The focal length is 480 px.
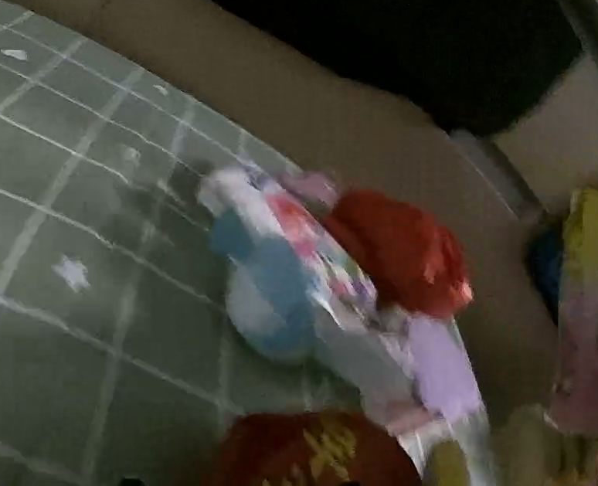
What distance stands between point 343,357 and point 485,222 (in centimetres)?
31.2

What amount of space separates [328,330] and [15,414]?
0.124 metres

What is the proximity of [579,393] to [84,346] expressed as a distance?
199 mm

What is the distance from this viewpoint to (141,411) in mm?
141

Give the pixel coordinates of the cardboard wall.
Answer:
[392, 137]

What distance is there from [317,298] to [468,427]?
0.205m

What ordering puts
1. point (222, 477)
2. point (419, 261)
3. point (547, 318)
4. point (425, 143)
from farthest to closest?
point (547, 318) → point (425, 143) → point (419, 261) → point (222, 477)

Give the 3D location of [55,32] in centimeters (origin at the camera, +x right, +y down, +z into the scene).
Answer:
(-16.0, -16.1, 28.3)

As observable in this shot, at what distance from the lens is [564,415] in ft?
0.600

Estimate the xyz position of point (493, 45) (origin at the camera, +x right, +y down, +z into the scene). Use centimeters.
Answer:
(15.3, -16.3, 33.1)

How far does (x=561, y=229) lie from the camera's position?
442 millimetres

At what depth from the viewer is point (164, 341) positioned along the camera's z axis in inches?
6.68

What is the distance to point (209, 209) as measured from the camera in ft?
0.788

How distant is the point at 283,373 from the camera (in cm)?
20.8

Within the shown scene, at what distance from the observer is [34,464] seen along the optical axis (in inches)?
4.09

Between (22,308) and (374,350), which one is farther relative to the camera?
(374,350)

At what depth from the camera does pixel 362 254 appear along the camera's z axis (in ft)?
0.983

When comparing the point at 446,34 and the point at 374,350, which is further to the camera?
the point at 446,34
